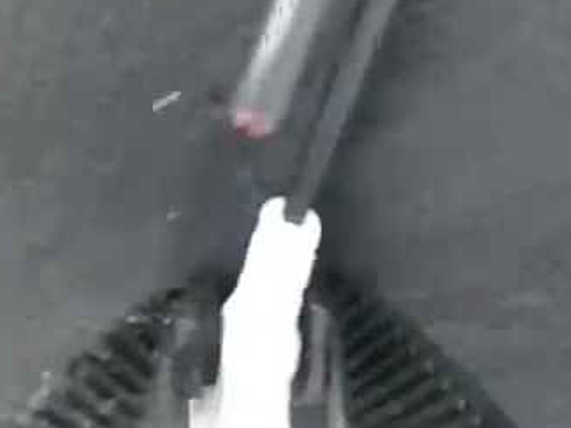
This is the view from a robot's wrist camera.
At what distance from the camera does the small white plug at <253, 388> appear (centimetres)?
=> 11.6 cm
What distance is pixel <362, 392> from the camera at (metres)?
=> 0.101 m
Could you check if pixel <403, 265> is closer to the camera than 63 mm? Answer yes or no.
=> No
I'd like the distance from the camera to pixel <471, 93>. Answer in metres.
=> 0.096 m
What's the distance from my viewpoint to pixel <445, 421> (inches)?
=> 3.8 in
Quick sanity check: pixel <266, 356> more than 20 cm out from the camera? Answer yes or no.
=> No
